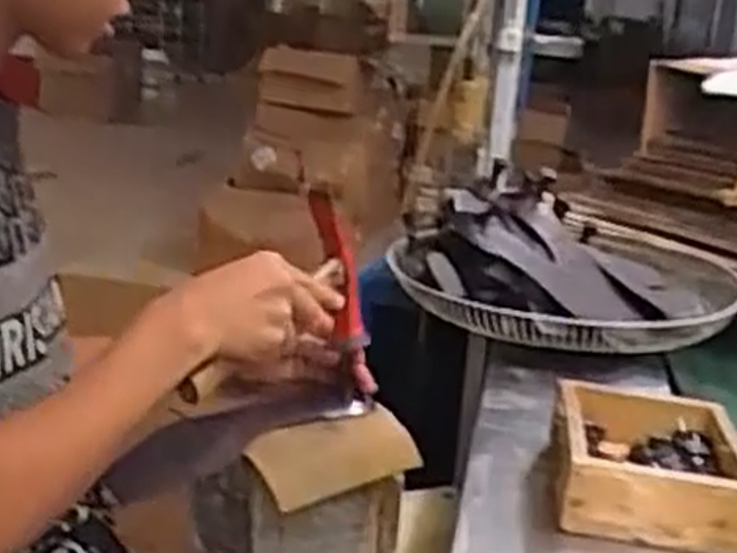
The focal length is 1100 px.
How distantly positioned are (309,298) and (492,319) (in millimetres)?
425

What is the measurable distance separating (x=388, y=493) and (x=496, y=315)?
0.324 meters

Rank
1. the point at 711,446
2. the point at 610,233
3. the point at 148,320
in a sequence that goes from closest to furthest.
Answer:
1. the point at 148,320
2. the point at 711,446
3. the point at 610,233

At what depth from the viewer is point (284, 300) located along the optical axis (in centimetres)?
82.0

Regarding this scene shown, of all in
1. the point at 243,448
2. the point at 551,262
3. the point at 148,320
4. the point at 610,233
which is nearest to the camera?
the point at 148,320

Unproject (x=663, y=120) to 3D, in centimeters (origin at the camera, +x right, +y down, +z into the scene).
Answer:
(51.3, -27.1, 191.8)

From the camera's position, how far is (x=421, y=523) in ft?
3.542

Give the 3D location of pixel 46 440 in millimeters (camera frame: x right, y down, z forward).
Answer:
(-202, 103, 681)

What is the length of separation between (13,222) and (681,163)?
132.8cm

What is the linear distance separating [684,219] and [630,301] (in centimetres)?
39.5

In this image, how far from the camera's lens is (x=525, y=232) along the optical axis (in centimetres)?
129.6

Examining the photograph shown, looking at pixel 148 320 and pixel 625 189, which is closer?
pixel 148 320

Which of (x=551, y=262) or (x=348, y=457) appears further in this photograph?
(x=551, y=262)

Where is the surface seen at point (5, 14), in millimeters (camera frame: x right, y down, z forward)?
(-302, -217, 905)

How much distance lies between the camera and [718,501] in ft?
2.770

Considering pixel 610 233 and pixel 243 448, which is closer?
pixel 243 448

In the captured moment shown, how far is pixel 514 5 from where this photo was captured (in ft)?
5.552

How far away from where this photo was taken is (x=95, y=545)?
2.825 ft

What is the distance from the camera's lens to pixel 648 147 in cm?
188.9

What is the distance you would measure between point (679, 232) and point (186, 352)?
3.362ft

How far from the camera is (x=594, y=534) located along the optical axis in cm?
86.7

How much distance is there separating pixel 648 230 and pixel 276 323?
3.095 ft

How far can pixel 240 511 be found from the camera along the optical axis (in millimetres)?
953
